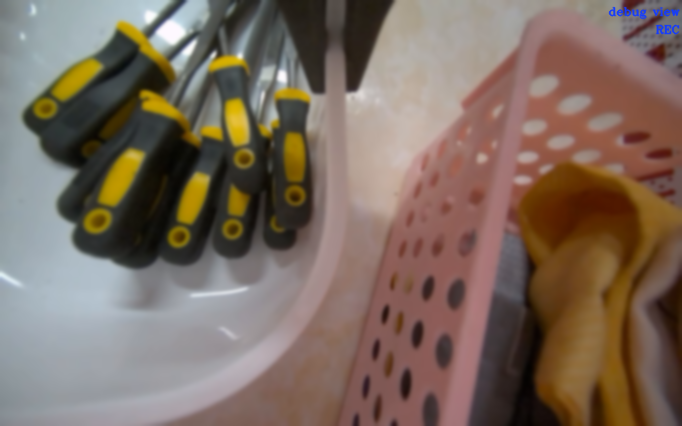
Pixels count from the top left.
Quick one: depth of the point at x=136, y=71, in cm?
9.6 cm.

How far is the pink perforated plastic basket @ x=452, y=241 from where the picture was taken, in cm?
7.8 cm.

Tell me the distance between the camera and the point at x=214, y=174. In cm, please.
10.6 cm.

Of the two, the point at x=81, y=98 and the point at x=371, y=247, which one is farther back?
The point at x=371, y=247.

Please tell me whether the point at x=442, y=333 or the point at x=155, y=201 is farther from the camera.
The point at x=155, y=201.

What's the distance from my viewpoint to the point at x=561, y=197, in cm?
8.5 cm.

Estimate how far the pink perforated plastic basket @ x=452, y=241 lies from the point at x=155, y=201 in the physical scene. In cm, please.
11.3 cm.

